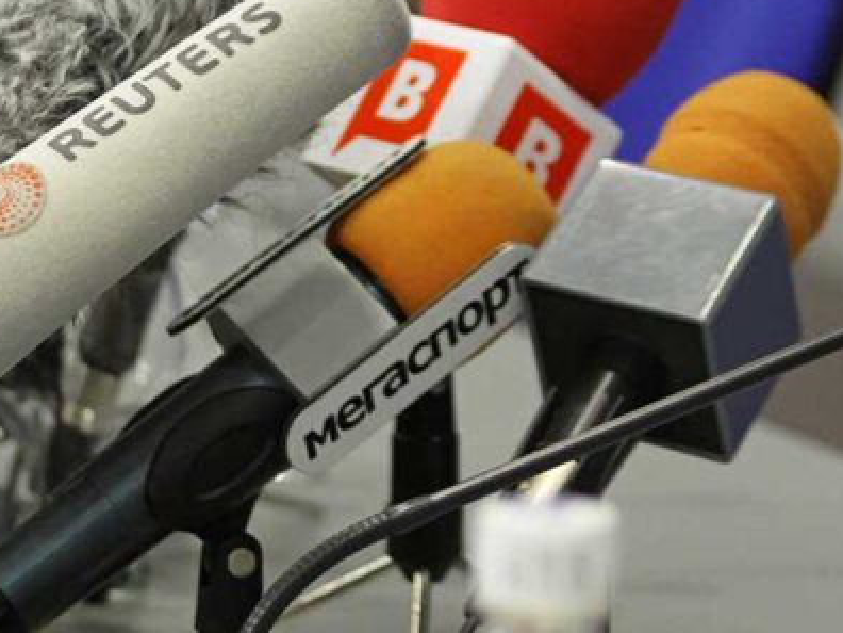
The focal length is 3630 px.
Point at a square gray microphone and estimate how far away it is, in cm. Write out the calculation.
Pixel: (667, 290)
Opposite edges: (560, 220), (769, 384)
Apparent span = √((769 - 560)² + (384 - 220)²) = 266 px
Actual span ≈ 7.6 cm
Distance = focal length × actual span / apparent span = 3630 × 7.6 / 266 = 103.7 cm
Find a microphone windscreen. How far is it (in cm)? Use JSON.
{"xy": [116, 182], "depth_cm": 96.8}
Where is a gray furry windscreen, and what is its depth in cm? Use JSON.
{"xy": [24, 56], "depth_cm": 103.1}
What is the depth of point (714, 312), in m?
1.023
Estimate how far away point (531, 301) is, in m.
1.054
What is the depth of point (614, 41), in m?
1.182
